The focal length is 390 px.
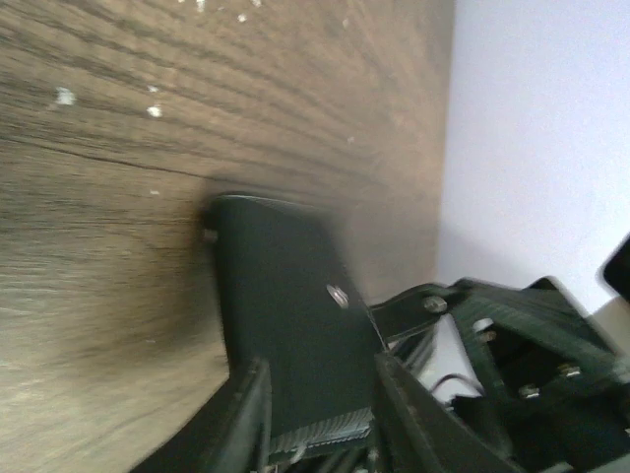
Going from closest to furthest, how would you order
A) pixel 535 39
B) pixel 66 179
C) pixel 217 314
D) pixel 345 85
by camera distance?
1. pixel 66 179
2. pixel 217 314
3. pixel 345 85
4. pixel 535 39

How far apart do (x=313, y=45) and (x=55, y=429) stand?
9.38 inches

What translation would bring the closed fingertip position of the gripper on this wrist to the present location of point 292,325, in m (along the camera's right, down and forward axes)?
(-0.011, 0.000, 0.060)

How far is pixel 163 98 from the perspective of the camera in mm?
148

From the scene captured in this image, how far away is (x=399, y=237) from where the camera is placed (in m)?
0.47

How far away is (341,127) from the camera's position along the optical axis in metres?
0.30

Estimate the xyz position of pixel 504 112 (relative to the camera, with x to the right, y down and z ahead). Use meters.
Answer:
(0.340, -0.232, 0.700)

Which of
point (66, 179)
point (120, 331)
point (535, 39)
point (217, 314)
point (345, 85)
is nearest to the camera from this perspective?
point (66, 179)

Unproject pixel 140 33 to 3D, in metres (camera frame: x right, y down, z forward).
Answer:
(-0.064, -0.074, 0.136)

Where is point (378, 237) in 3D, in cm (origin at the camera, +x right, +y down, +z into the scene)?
(6.2, -0.2, 40.1)

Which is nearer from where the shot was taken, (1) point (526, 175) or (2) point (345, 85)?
(2) point (345, 85)

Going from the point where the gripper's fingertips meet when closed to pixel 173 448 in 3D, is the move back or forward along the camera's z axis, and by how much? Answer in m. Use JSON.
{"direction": "back", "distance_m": 0.040}

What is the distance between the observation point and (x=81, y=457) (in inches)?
5.13

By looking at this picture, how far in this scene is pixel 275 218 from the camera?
191 millimetres

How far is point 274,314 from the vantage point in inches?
6.04

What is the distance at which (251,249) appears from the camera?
167 millimetres

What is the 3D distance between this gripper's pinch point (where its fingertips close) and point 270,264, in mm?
81

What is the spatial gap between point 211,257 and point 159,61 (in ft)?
0.28

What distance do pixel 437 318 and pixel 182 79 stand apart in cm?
15.4

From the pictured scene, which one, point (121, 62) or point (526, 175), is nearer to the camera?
point (121, 62)

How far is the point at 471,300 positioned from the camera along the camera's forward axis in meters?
0.17

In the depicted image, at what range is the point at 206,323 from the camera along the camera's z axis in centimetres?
18.0

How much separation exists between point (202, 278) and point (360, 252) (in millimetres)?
206

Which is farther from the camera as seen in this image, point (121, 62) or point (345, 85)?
point (345, 85)

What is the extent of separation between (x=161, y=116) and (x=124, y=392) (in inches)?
4.15

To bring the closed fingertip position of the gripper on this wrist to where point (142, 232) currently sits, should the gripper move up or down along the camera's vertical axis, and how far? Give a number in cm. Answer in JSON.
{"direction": "up", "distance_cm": 3.8}

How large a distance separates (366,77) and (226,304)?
0.850 feet
